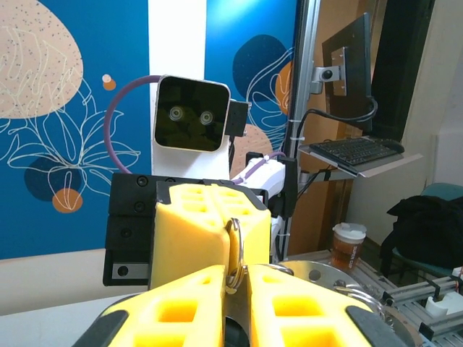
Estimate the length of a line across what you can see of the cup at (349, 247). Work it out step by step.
Real size ≈ 8.0 cm
Opposite edges: (333, 246), (360, 248)
Size in pixels = √((360 − 333)² + (248 − 246)²) = 27 px
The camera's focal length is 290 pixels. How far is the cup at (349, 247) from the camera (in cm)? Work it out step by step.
Distance from the camera = focal length × real size ÷ size in pixels = 290 × 8.0 ÷ 27 = 85.9 cm
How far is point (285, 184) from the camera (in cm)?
49.6
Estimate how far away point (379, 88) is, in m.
2.424
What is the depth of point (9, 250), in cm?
63.9
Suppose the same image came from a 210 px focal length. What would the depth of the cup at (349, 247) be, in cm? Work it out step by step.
Distance from the camera = focal length × real size ÷ size in pixels = 210 × 8.0 ÷ 27 = 62.2 cm
